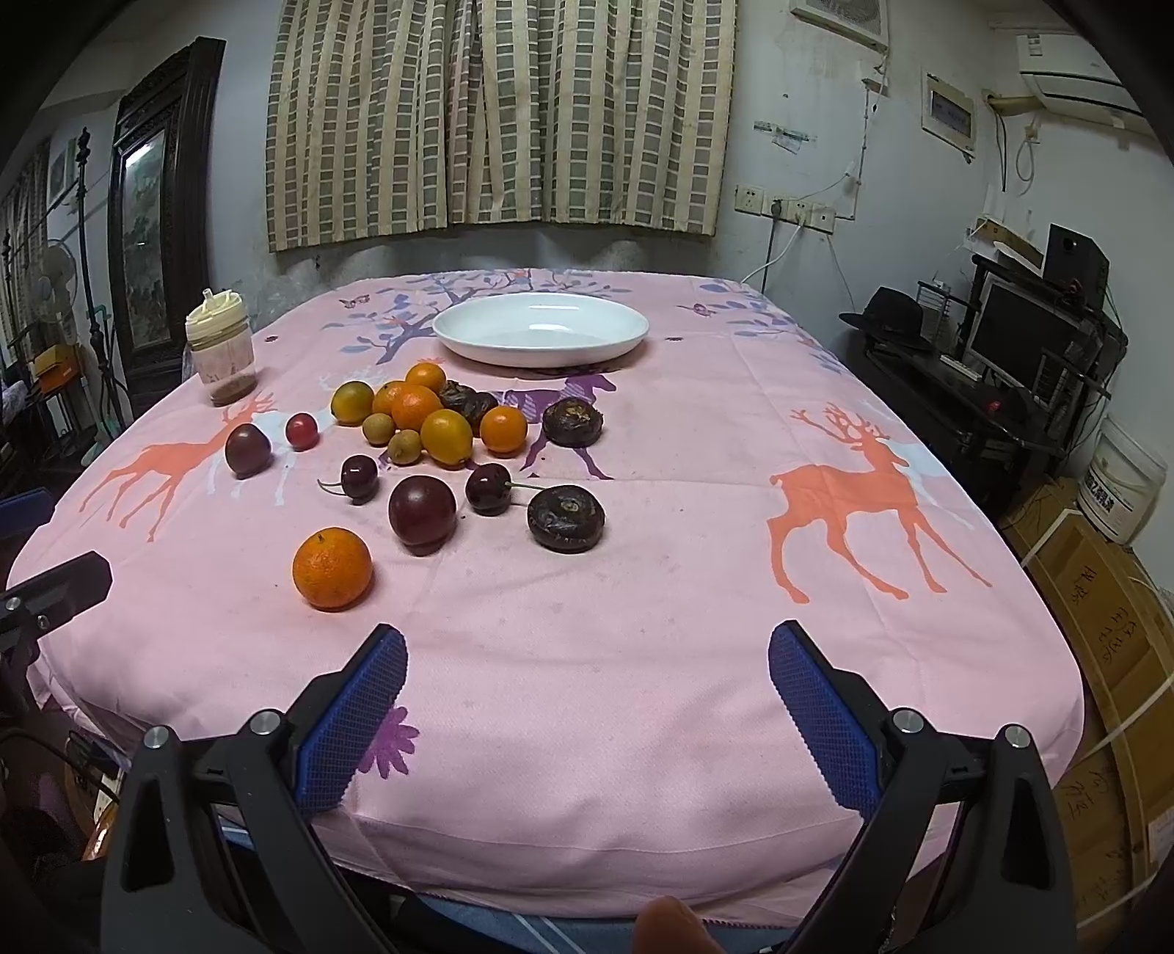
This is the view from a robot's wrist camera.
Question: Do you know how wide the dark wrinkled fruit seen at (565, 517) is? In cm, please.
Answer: Maybe 4.3 cm.

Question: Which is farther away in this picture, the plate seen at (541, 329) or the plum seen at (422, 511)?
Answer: The plate.

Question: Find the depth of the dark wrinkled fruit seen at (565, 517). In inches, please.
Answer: The depth is 9.7 in.

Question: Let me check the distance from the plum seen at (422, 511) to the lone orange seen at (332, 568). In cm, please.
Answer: Straight line: 5.9 cm.

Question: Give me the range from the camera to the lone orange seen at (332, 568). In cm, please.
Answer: Somewhere near 19.2 cm.

